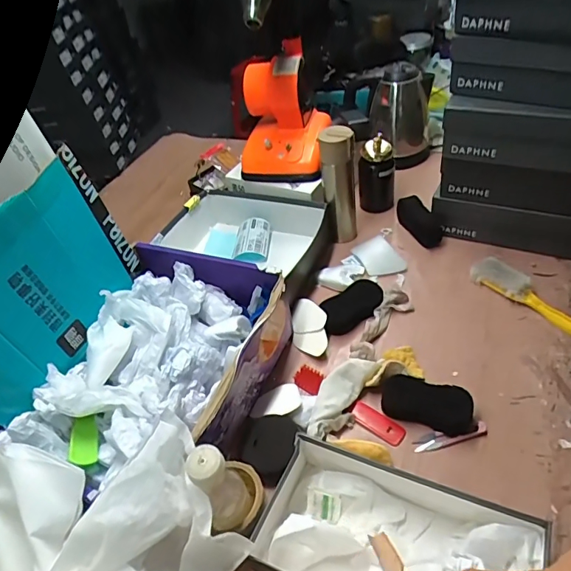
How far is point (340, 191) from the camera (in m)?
0.896
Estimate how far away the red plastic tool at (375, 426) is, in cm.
68.2
